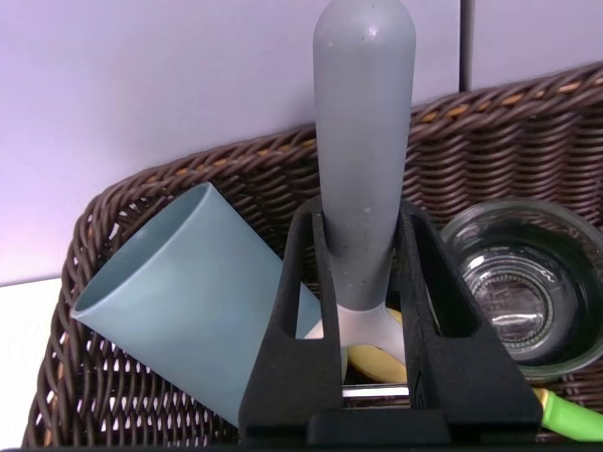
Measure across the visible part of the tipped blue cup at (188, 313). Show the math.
Actual size ~ 6.5 cm
Endpoints: (152, 369), (248, 225)
Size in pixels = sqrt((248 - 152)**2 + (369 - 225)**2) = 173 px
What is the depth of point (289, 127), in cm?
17.8
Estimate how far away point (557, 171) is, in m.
0.18
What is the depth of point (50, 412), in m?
0.15
